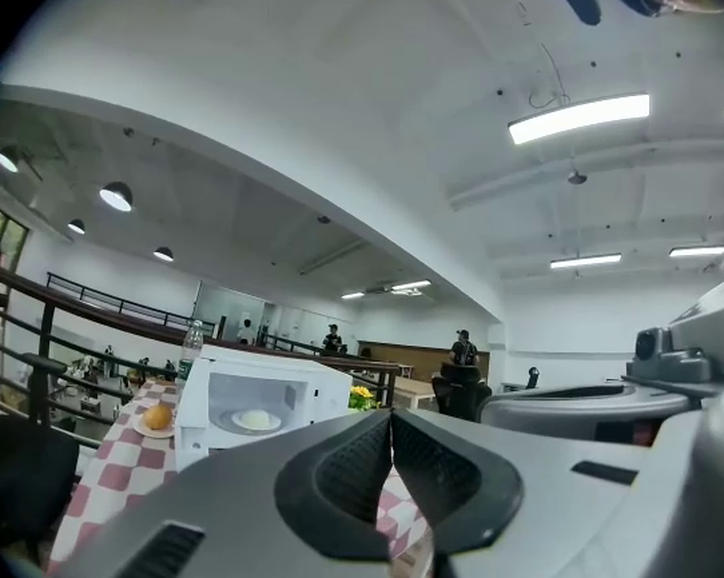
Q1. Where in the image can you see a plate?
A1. x=241, y=425

